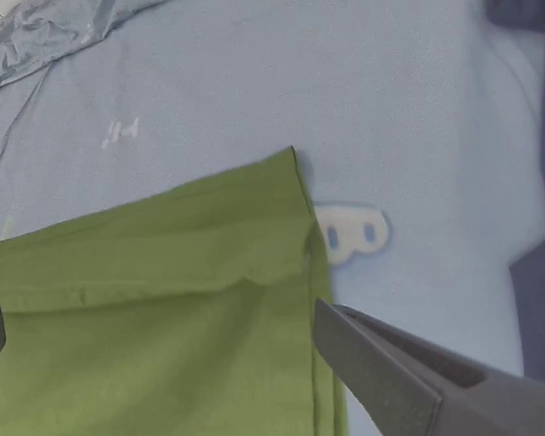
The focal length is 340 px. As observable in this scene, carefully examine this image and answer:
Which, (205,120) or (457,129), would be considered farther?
(205,120)

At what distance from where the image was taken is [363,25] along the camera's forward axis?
0.744 feet

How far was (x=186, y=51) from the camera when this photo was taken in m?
0.307

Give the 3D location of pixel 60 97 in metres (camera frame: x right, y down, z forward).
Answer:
(-0.304, -0.171, 0.403)

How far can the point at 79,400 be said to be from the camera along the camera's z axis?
0.168m

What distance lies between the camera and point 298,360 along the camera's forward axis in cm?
16.5

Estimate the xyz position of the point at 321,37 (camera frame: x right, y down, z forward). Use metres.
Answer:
(0.043, -0.132, 0.240)

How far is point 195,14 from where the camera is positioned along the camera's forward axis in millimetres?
330

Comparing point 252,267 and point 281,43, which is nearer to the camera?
point 252,267

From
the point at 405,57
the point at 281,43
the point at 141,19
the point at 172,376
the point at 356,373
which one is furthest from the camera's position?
the point at 141,19

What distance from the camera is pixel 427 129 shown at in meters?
0.185

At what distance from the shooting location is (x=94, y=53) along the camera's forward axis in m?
0.414

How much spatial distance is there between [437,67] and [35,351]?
0.325m

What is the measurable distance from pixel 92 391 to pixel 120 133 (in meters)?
0.232

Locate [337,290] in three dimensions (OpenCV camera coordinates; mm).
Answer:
(33, 36, 177)

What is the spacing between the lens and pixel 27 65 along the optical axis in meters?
0.523

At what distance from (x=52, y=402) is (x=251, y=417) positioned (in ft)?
0.405

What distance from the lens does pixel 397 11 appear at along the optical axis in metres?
0.219

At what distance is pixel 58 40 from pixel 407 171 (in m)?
0.599

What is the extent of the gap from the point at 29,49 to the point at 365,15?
0.669 m

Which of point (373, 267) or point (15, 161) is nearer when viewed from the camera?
point (373, 267)

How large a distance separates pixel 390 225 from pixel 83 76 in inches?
17.14

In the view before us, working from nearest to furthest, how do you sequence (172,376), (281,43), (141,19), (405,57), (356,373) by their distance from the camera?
1. (356,373)
2. (172,376)
3. (405,57)
4. (281,43)
5. (141,19)
